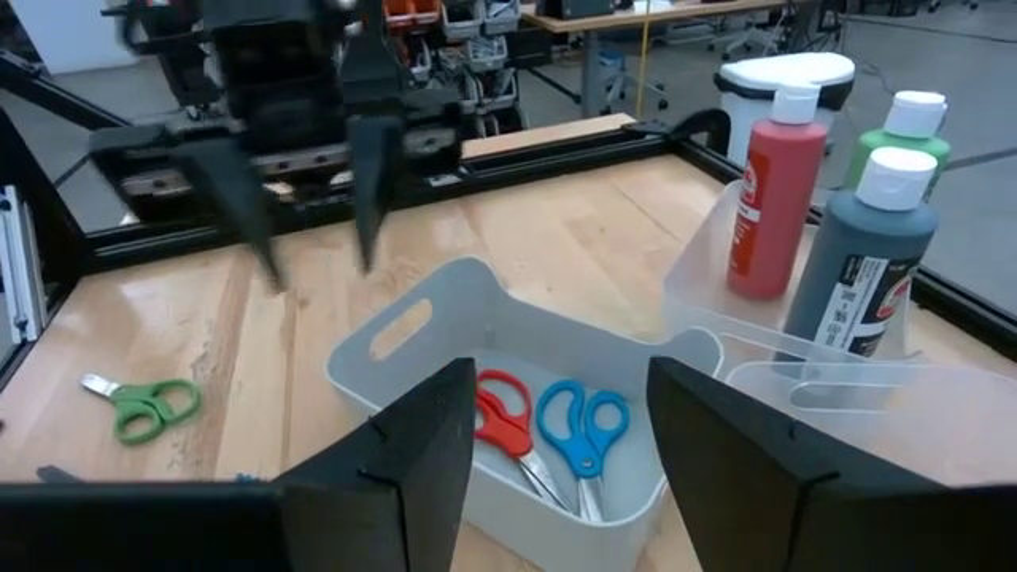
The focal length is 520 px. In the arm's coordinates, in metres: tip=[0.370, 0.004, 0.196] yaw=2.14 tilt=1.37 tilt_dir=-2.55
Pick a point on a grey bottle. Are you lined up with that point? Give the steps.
Grey bottle: pixel (877, 229)
Going straight down, the gripper lands: below the image
Error right in the image ≈ 0.162 m
Error up in the image ≈ 0.143 m
Image right, in the arm's axes = (cos(yaw), sin(yaw)) = (cos(2.14), sin(2.14)) = (-0.539, 0.842)
Image up, in the arm's axes = (-sin(yaw), cos(yaw)) = (-0.842, -0.539)
Move = error right · image right + error up · image up = 0.162 · (-0.539, 0.842) + 0.143 · (-0.842, -0.539) = (-0.208, 0.059) m
Goal = tip + move = (0.370, 0.004) + (-0.208, 0.059) = (0.162, 0.063) m
Distance to move = √((-0.208)² + 0.059²) = 0.216 m
Lined up (within 0.02 m)? 0.216 ≥ 0.02, so no
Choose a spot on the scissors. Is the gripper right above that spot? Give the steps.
Scissors: pixel (139, 404)
Going straight down, the gripper lands: below the image
Error right in the image ≈ -0.305 m
Error up in the image ≈ 0.189 m
Image right, in the arm's axes = (cos(yaw), sin(yaw)) = (cos(2.14), sin(2.14)) = (-0.539, 0.842)
Image up, in the arm's axes = (-sin(yaw), cos(yaw)) = (-0.842, -0.539)
Move = error right · image right + error up · image up = -0.305 · (-0.539, 0.842) + 0.189 · (-0.842, -0.539) = (0.005, -0.359) m
Goal = tip + move = (0.370, 0.004) + (0.005, -0.359) = (0.375, -0.355) m
Distance to move = √(0.005² + (-0.359)²) = 0.359 m
Lined up (within 0.02 m)? 0.359 ≥ 0.02, so no
